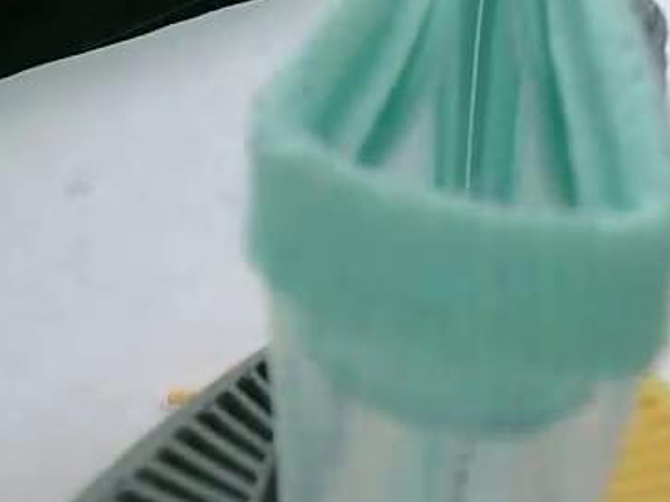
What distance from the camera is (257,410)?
152mm

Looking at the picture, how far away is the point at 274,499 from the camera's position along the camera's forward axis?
0.134 meters

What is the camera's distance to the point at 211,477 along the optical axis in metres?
0.137

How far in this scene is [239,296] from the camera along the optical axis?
1.255ft
